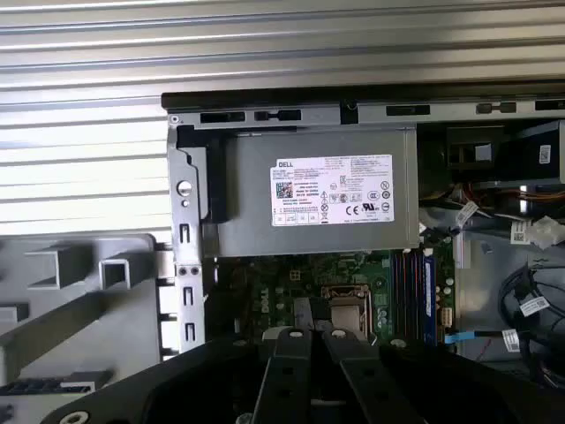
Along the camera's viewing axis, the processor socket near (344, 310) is 0.368 metres out.
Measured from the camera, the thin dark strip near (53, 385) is 0.369 metres away.
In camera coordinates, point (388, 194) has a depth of 0.222 metres.
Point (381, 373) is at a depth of 0.091 metres.
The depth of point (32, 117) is 0.371 metres.
